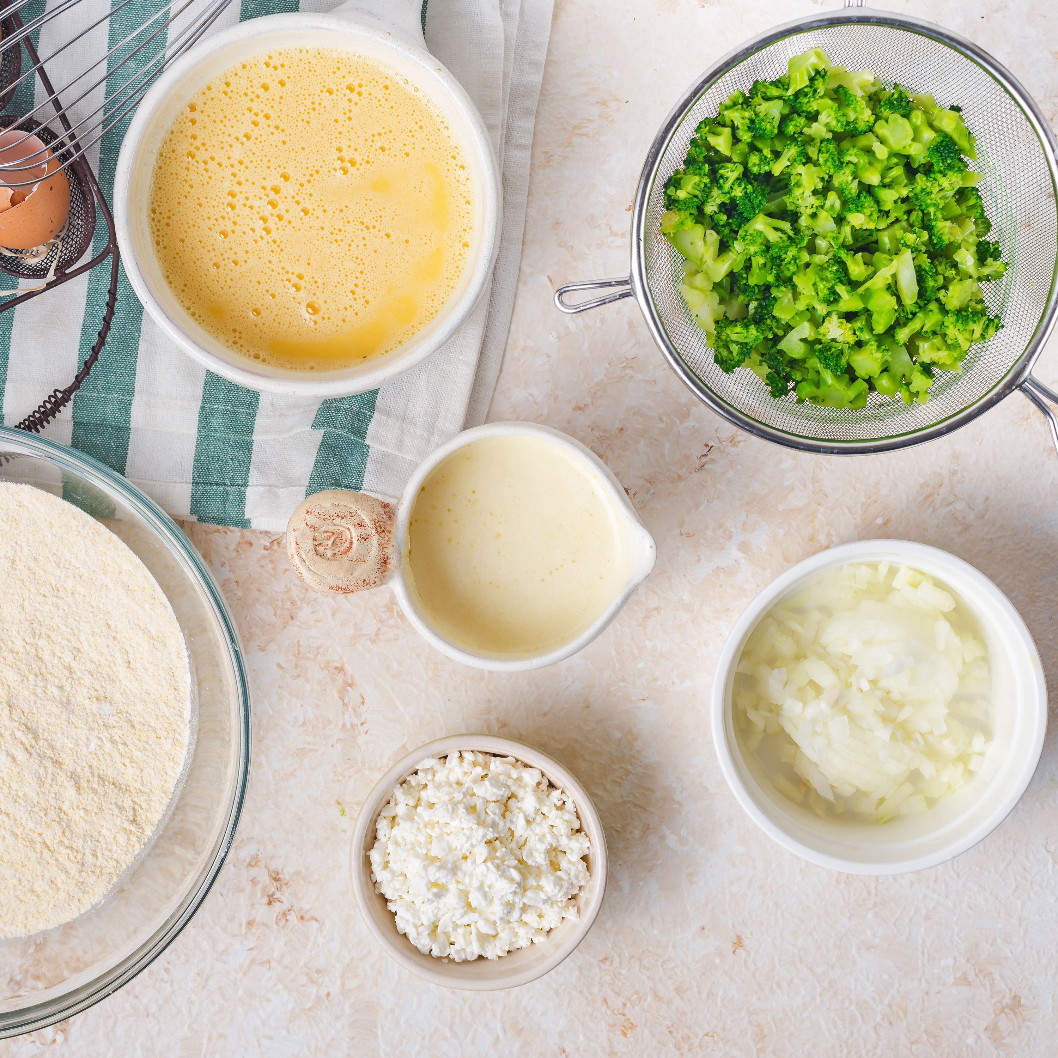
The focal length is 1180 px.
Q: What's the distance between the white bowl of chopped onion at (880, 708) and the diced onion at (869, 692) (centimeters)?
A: 0.7 cm
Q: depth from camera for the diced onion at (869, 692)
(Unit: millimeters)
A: 409 mm
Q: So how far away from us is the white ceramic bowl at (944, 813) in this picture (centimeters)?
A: 41.5 cm
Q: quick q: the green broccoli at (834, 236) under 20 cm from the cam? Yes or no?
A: no
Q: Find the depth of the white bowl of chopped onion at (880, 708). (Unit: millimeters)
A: 408 mm
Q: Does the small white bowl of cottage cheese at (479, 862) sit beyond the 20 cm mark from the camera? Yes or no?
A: yes
